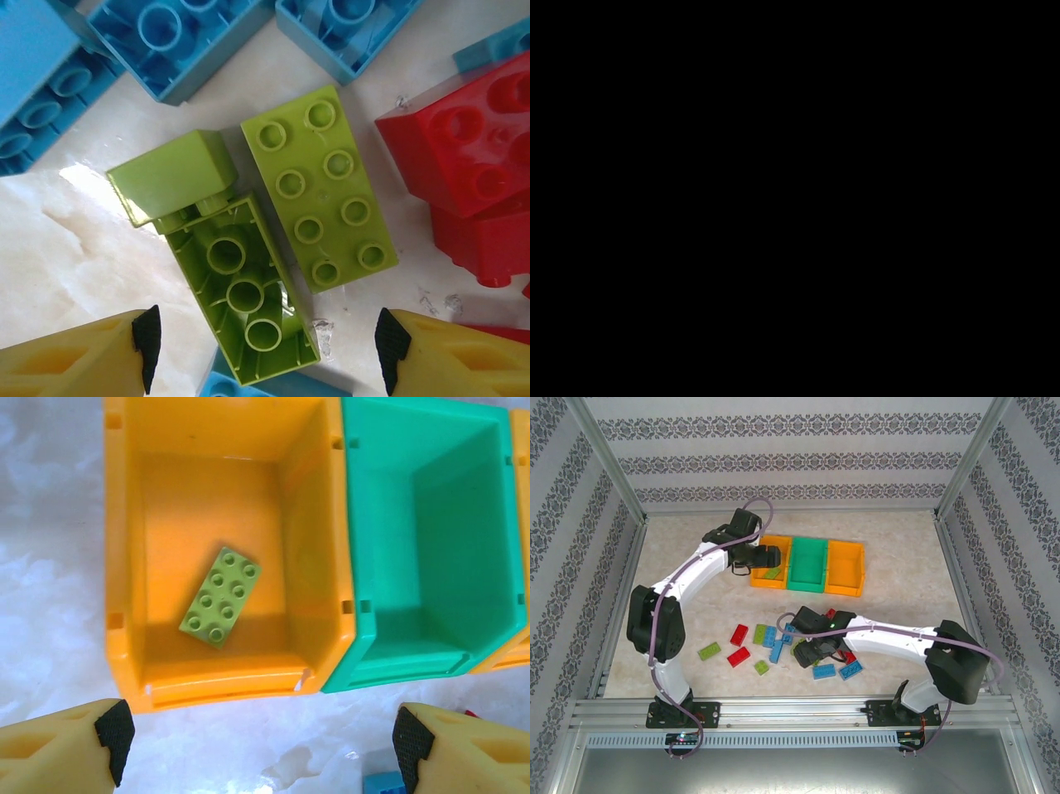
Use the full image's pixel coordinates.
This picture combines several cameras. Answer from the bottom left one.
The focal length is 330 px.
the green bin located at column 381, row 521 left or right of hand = Right
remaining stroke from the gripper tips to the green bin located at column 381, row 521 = 20.0 centimeters
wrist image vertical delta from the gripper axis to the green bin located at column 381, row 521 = Up: 1.1 centimeters
